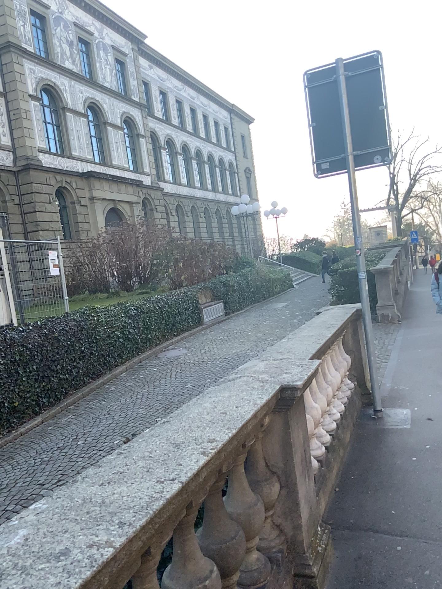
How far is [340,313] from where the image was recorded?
13.9 ft

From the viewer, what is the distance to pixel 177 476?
126 cm

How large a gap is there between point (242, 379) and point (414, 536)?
4.84 ft

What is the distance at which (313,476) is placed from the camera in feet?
9.73

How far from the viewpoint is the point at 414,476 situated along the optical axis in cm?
343

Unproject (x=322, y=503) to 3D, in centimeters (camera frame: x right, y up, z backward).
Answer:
(62, -131, -297)

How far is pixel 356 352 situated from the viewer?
4.89 metres

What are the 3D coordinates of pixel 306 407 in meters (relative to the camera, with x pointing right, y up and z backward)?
(0.47, -0.66, -2.69)

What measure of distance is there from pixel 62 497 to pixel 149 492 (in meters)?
0.21

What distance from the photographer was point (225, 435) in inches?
61.5

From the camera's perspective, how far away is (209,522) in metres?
1.77

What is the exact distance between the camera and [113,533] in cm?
101

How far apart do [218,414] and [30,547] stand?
2.93ft

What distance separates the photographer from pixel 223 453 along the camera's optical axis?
167 centimetres

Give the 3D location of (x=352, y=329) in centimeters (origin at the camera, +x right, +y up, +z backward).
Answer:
(129, -40, -478)

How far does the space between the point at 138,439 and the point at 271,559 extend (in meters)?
1.11
